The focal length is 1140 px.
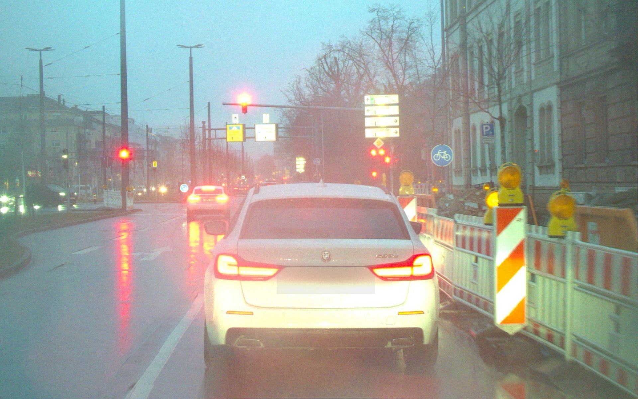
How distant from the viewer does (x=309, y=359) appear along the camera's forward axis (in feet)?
25.4

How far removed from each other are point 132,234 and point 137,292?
468mm

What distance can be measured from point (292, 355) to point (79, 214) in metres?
42.4

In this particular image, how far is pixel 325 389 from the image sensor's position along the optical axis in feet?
25.2

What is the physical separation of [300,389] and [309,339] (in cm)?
34

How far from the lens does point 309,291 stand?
7746 mm

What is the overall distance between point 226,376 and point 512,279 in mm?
3173

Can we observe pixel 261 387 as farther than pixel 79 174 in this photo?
No

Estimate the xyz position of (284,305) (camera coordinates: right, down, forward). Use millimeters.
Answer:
(-222, 744, 7734)

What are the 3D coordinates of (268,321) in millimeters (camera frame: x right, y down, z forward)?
(-330, 848, 7758)

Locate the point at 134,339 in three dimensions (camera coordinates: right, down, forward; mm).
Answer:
(-1245, 975, 7786)

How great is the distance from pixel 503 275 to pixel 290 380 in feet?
9.49

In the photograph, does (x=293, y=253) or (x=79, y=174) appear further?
(x=79, y=174)

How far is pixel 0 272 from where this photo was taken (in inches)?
687

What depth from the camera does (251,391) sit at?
7695 millimetres

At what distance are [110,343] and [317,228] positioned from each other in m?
1.63

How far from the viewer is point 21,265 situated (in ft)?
61.0

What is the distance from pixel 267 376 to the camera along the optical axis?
303 inches

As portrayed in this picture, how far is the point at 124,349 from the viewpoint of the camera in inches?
297

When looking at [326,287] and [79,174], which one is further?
[79,174]

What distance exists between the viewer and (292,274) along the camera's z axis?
7.76 metres
